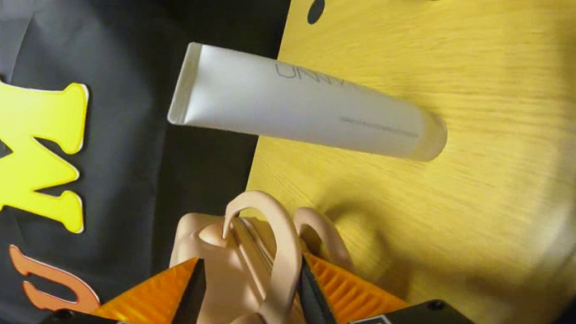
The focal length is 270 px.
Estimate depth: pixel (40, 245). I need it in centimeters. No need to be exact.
The camera is 37 cm from pixel (40, 245).
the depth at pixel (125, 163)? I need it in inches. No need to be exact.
That's 15 in.
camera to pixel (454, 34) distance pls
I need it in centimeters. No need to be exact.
The camera is 15 cm from pixel (454, 34).
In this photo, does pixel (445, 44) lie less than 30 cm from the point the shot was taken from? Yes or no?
Yes.
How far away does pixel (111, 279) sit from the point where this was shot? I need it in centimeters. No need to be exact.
The depth is 45 cm.
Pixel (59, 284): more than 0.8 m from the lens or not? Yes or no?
No.
